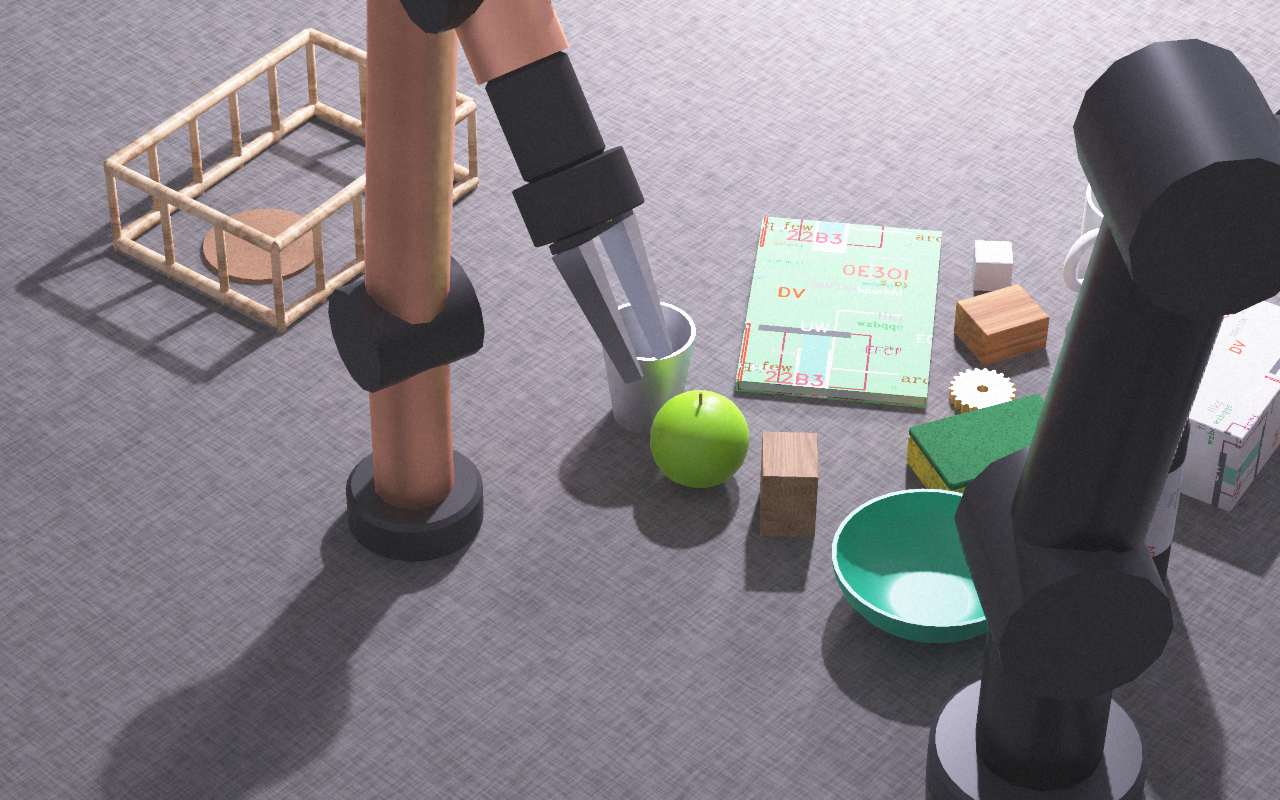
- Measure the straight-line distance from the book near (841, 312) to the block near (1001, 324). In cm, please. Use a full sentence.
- The real-world distance between the book near (841, 312) and the block near (1001, 324) is approximately 13 cm.
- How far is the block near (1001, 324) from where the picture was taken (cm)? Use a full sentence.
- The distance between the lens and the block near (1001, 324) is 233 cm.
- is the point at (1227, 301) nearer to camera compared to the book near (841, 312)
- yes
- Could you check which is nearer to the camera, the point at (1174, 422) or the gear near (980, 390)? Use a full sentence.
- When the point at (1174, 422) and the gear near (980, 390) are compared by distance to the camera, the closer is the point at (1174, 422).
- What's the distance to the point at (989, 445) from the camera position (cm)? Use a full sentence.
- From the viewpoint of this photo, the point at (989, 445) is 221 cm away.
